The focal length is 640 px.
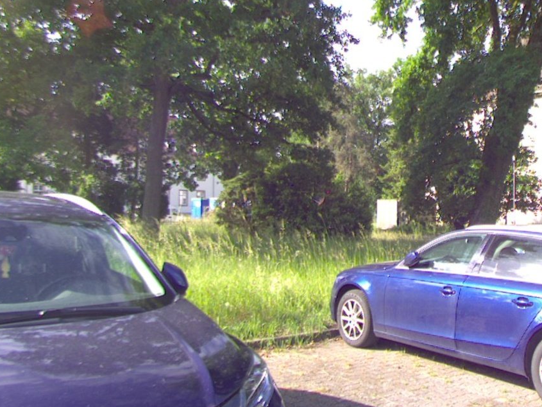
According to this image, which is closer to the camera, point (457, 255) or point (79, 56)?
point (457, 255)

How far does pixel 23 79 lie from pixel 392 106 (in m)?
15.6

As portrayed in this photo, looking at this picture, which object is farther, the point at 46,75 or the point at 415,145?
the point at 415,145

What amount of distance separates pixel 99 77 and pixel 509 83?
38.7 feet

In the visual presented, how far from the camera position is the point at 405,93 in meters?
27.6

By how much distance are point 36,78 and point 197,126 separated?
10.1 meters

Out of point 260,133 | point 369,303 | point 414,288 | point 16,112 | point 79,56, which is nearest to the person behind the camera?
point 414,288

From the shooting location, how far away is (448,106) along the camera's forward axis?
21.2 m

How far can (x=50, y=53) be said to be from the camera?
21361 millimetres

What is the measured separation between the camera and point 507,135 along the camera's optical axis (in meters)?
19.3

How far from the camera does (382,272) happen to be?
22.4 ft

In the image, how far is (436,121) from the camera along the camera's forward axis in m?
21.4

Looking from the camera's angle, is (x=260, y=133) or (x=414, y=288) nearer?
(x=414, y=288)

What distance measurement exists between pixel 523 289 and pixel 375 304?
1.99m

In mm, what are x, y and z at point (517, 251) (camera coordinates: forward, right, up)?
(5716, 2332, -442)

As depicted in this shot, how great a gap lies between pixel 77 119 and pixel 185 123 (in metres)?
19.0

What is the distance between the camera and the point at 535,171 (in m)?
42.2

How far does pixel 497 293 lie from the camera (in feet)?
17.7

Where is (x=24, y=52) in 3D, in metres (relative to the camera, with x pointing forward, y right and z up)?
(21.36, -7.39, 4.46)

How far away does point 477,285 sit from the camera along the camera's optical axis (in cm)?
554

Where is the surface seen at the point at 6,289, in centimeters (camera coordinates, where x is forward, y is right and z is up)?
(411, -153, -49)

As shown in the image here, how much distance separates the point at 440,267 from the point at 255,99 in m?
18.9

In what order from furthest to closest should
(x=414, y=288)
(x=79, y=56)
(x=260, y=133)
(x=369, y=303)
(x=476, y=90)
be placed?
(x=260, y=133)
(x=79, y=56)
(x=476, y=90)
(x=369, y=303)
(x=414, y=288)
